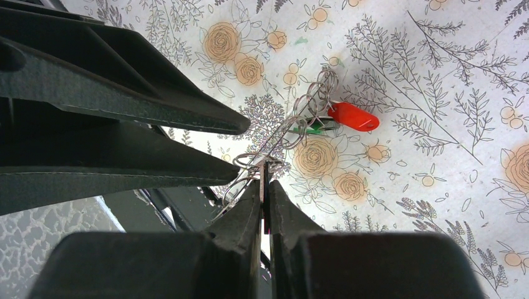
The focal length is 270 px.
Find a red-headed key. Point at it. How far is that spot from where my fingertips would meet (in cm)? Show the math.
Where the fingertips would meet: at (265, 185), depth ≈ 14.9 cm
Red-headed key: at (349, 115), depth ≈ 22.2 cm
Forward = object depth - fingertip depth = 22.2 - 14.9 = 7.3 cm
Right of the fingertips ≈ 6.9 cm
Down from the fingertips ≈ -4.9 cm
Distance = √(forward² + right² + down²) = √(7.3² + 6.9² + (-4.9)²) = 11.2 cm
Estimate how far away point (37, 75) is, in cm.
8.1
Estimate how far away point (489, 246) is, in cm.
22.1
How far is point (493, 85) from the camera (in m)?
0.208
